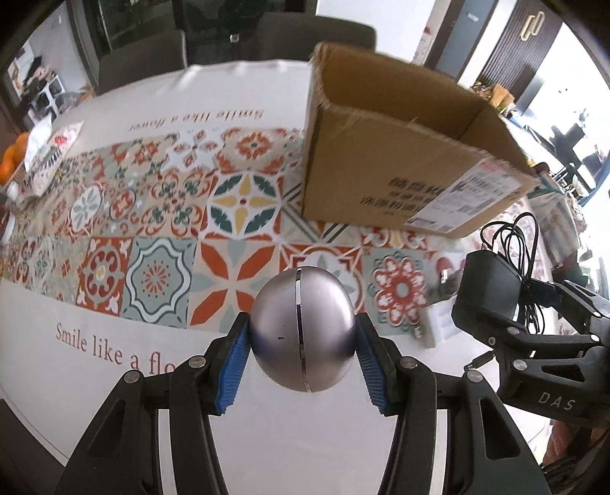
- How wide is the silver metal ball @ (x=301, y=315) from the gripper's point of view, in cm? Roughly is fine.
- ~5cm
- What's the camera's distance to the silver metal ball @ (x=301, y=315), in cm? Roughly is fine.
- ~10cm
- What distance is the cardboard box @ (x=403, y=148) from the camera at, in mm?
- ~142mm
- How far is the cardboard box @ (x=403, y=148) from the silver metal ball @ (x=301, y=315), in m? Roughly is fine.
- ~0.13m
